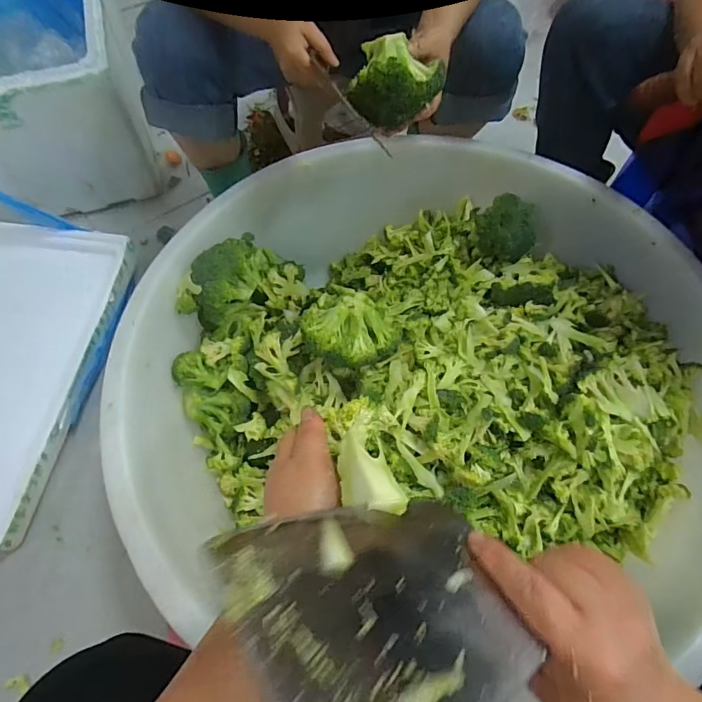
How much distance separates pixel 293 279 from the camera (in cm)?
73.0

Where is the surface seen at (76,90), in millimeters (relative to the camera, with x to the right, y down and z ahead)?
(-483, -459, 781)

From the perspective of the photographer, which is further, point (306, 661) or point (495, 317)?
point (495, 317)

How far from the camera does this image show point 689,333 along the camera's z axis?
62.6cm

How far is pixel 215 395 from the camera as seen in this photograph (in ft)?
2.187

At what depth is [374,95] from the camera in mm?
498

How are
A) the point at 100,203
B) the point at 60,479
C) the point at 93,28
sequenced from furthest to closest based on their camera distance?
the point at 100,203 > the point at 93,28 > the point at 60,479

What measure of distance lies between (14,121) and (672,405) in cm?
119.0

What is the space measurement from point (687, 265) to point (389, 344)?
426 mm

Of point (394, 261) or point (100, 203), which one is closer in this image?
point (394, 261)

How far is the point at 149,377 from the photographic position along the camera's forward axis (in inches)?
23.35

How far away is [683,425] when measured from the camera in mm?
585

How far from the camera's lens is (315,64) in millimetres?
566

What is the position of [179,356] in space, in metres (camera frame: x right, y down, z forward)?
(-0.248, 0.008, 0.644)

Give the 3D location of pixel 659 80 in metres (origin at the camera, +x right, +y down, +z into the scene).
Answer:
(0.346, -0.303, 0.498)

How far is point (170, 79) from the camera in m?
0.654

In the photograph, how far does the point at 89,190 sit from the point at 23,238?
171 millimetres

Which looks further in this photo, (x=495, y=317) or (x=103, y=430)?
(x=495, y=317)

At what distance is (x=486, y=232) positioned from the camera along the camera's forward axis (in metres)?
0.718

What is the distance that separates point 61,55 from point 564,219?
97.4 cm

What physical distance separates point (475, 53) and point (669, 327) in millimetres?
506

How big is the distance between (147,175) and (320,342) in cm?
67.2

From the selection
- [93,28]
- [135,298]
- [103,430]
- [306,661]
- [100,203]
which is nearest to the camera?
[306,661]
